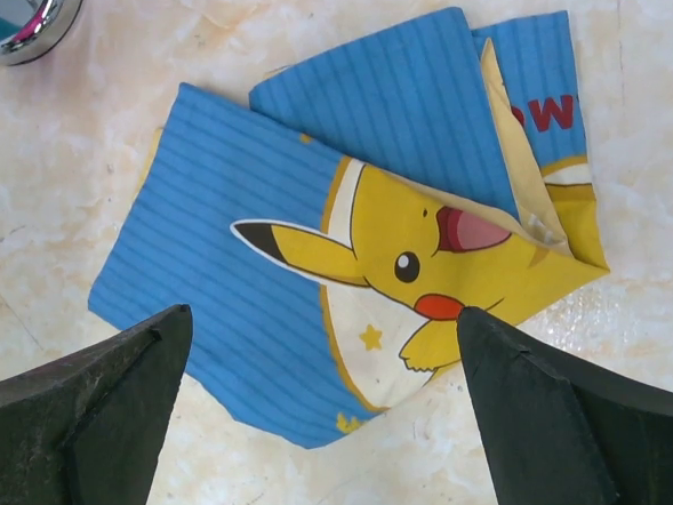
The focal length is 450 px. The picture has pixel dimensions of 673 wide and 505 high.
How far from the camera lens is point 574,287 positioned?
9.59 inches

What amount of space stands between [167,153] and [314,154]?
0.116 metres

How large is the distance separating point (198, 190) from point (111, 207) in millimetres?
89

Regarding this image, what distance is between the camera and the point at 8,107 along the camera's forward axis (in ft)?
1.251

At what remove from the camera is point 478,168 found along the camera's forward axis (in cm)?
27.8

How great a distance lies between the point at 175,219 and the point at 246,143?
0.258 ft

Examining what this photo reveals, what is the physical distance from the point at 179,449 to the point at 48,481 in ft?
1.007

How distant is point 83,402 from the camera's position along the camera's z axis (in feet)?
0.278

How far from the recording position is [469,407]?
0.961 ft

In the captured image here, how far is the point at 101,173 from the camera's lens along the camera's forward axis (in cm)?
36.0

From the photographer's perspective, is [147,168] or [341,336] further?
[147,168]

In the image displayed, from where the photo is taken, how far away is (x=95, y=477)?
8.9 centimetres

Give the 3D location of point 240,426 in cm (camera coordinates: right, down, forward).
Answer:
(-7.2, 13.1, 33.4)

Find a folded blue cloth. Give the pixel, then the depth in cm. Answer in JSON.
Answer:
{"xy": [234, 237], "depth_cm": 31.8}

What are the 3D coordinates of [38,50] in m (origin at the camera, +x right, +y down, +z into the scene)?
(-0.245, -0.166, 0.363)

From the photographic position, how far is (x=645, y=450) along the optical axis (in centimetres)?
6.2

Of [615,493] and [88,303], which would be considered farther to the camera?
[88,303]

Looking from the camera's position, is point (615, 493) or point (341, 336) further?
point (341, 336)
